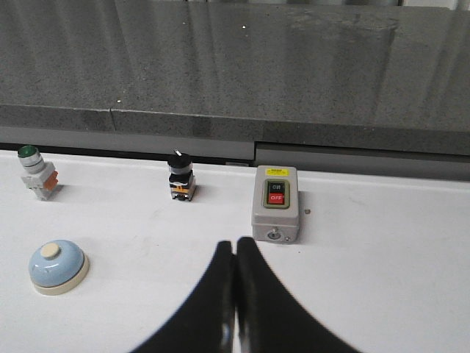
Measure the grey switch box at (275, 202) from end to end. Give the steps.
Physical size: about 10.6 cm
Edges: (275, 166), (275, 242)
Size in the image = 242 - 166 = 76 px
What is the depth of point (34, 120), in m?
0.58
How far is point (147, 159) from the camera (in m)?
0.62
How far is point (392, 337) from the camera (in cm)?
37.2
